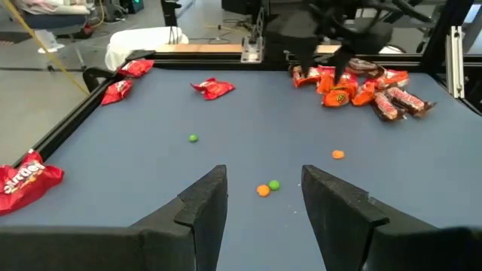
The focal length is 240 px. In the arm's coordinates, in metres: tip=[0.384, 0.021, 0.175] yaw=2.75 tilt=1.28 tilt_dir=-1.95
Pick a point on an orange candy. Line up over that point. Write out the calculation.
Orange candy: at (263, 188)
Spot straight below the gripper: below the image
Error right in the image ≈ 0.012 m
Error up in the image ≈ 0.144 m
Image right, in the arm's axes = (cos(yaw), sin(yaw)) = (cos(2.75), sin(2.75)) = (-0.924, 0.382)
Image up, in the arm's axes = (-sin(yaw), cos(yaw)) = (-0.382, -0.924)
Move = error right × image right + error up × image up = 0.012 × (-0.924, 0.382) + 0.144 × (-0.382, -0.924) = (-0.066, -0.128) m
Goal = tip + move = (0.384, 0.021) + (-0.066, -0.128) = (0.318, -0.107) m
Length of the move = √((-0.066)² + (-0.128)²) = 0.144 m
Lined up before the move (within 0.02 m)? 0.144 ≥ 0.02, so no
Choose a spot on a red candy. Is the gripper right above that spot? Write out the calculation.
Red candy: at (28, 181)
Spot straight below the gripper: below the image
Error right in the image ≈ -0.291 m
Error up in the image ≈ 0.139 m
Image right, in the arm's axes = (cos(yaw), sin(yaw)) = (cos(2.75), sin(2.75)) = (-0.924, 0.382)
Image up, in the arm's axes = (-sin(yaw), cos(yaw)) = (-0.382, -0.924)
Move = error right × image right + error up × image up = -0.291 × (-0.924, 0.382) + 0.139 × (-0.382, -0.924) = (0.216, -0.240) m
Goal = tip + move = (0.384, 0.021) + (0.216, -0.240) = (0.600, -0.219) m
Length of the move = √(0.216² + (-0.240)²) = 0.323 m
Lined up (within 0.02 m)? 0.323 ≥ 0.02, so no
